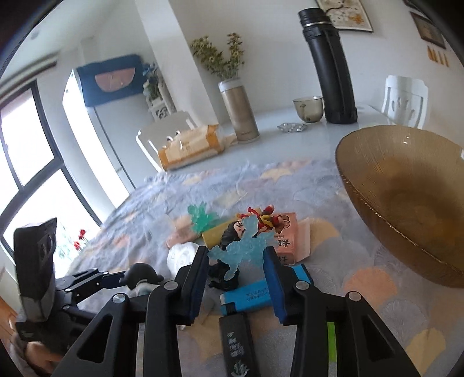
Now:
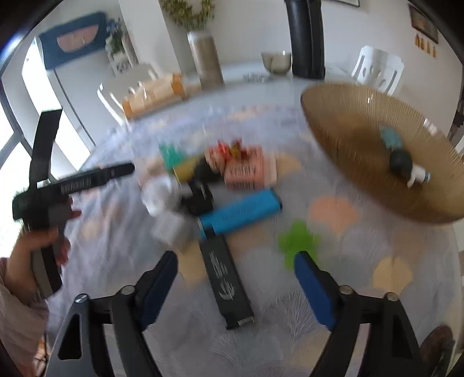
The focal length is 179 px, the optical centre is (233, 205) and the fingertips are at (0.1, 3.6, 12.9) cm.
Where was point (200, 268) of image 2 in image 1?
[216, 343]
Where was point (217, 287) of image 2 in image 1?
[230, 367]
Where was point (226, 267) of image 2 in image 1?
[243, 348]
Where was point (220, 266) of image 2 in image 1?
[236, 346]
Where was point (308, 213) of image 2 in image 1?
[342, 289]
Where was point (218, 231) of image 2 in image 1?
[241, 308]
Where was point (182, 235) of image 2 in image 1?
[203, 308]
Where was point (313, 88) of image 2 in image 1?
[348, 136]
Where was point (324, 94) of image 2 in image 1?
[359, 142]
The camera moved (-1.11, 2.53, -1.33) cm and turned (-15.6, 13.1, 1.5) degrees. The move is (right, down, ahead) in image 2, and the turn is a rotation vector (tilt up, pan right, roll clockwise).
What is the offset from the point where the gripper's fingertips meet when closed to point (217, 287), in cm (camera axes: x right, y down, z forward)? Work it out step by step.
Match in image 1: (230, 367)
Lens distortion: too large to triangulate
Estimated depth ≈ 13.1 cm
Right of the camera ≈ -1.3 cm
Down from the camera ≈ 6.5 cm
From the fingertips = (right, down, depth) − fingertips = (-1.3, 6.5, 13.1) − (0.1, 3.6, 12.9) = (-1.4, 2.9, 0.2) cm
Between the fingers? no
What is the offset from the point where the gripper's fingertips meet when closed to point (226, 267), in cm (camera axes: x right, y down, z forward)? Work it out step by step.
Match in image 1: (243, 348)
Lens distortion: too large to triangulate
Estimated depth ≈ 14.0 cm
Right of the camera ≈ -0.6 cm
Down from the camera ≈ 5.0 cm
From the fingertips = (right, down, depth) − fingertips = (-0.6, 5.0, 14.0) − (0.1, 3.6, 12.9) = (-0.7, 1.4, 1.1) cm
Between the fingers? maybe
